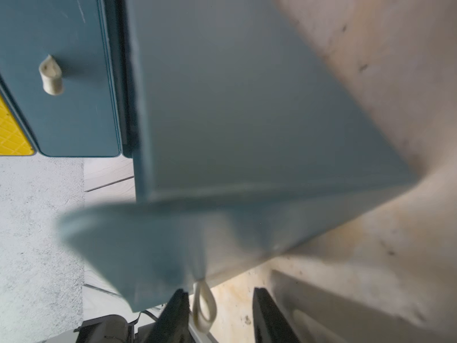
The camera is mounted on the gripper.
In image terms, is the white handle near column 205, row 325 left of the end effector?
yep
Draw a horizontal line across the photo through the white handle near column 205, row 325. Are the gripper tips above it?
yep
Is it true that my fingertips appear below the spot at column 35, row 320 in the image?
nope
